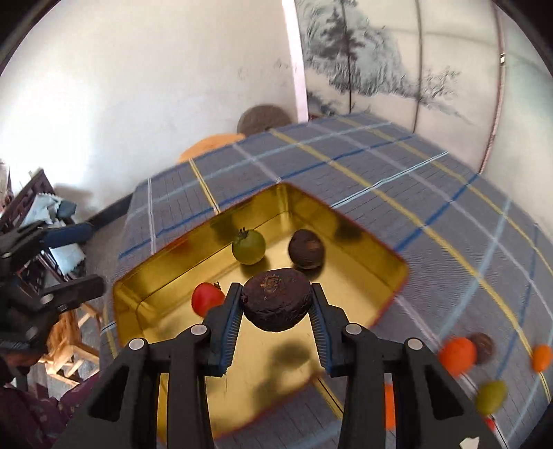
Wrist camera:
**Question:** Give the depth of the surface at [195, 167] relative to the camera. Give it in inches.
**Answer:** About 16.5 in

**Question:** Could you estimate how far the surface at [432, 341] is from the camera (inches)?
**Answer:** About 5.5 in

**Question:** How much distance separates the camera from the surface at [353, 226] (inches)?
**Answer:** About 7.4 in

**Question:** In terms of distance from the camera, by what margin does the surface at [345, 263] exceed the surface at [386, 276] (inches)?
**Answer:** About 1.4 in

**Question:** Looking at this photo, what's the depth of the surface at [422, 200] (inches)?
**Answer:** About 10.5 in

**Question:** Give the depth of the surface at [372, 255] relative to the camera. Give it in inches.
**Answer:** About 7.2 in

**Question:** The surface at [422, 200] to the surface at [372, 255], how far (inches)?
**Answer:** About 6.8 in

**Question:** How far is the surface at [353, 226] to the surface at [345, 263] (inches)?
**Answer:** About 1.8 in

